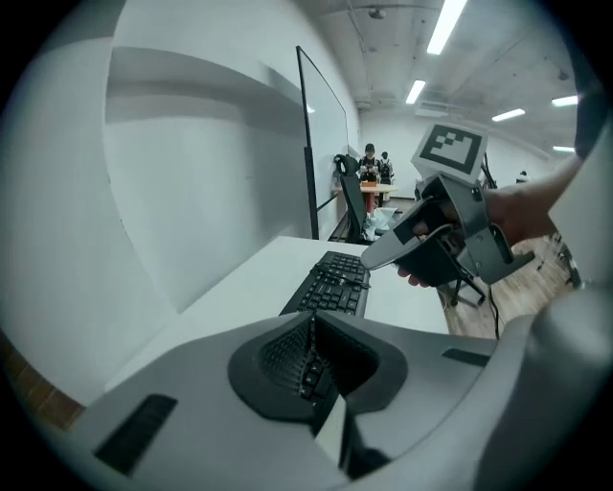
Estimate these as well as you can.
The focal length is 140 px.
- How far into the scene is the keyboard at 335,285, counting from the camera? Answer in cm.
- 33.6 cm.
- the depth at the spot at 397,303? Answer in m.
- 0.290 m.
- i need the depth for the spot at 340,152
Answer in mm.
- 1164 mm.
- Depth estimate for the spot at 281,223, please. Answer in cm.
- 99.7 cm.
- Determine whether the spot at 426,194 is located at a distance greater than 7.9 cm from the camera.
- Yes.
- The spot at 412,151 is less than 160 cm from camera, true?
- No.
